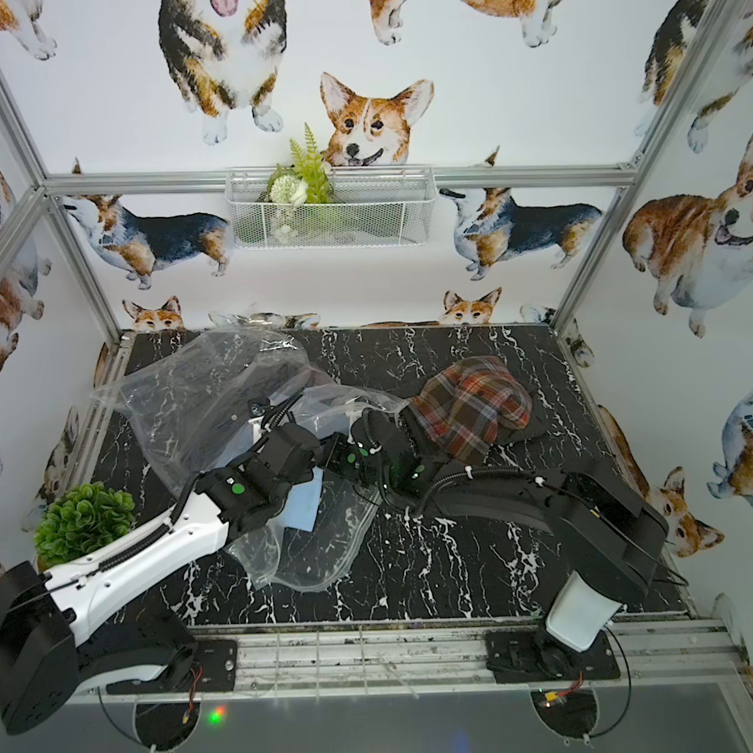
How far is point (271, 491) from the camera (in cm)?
59.6
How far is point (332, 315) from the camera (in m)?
1.261
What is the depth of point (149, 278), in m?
1.147
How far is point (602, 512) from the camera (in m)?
0.529
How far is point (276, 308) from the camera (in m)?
1.233
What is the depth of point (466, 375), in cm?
103.6
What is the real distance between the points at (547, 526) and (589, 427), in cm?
68.3
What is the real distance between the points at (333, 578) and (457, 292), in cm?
76.1
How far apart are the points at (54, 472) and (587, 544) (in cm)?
97.7
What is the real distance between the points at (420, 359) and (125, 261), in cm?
75.0
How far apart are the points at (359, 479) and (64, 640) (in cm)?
45.2
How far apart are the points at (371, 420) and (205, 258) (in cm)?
62.4
